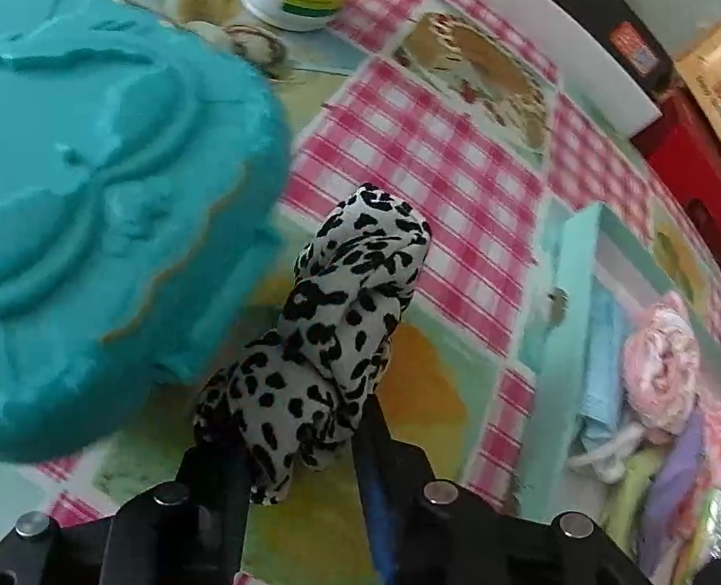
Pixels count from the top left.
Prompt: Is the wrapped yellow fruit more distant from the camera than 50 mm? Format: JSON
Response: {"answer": null}

Prompt: Point (655,299) is how far from point (358,328) in mm? Format: JSON
Response: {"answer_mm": 252}

Prompt: Compare the depth of point (329,525) and point (666,332). Which is farther? Format: JSON
Response: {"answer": "point (666,332)"}

Prompt: in the picture how much farther away point (631,497) is than the leopard-print scrunchie at pixel (339,332)
(Unit: mm) Format: JSON
Response: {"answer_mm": 68}

Prompt: Which is closer to where the photo was taken from, the teal plastic case at pixel (35,258) or point (467,375)? Format: JSON
Response: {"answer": "teal plastic case at pixel (35,258)"}

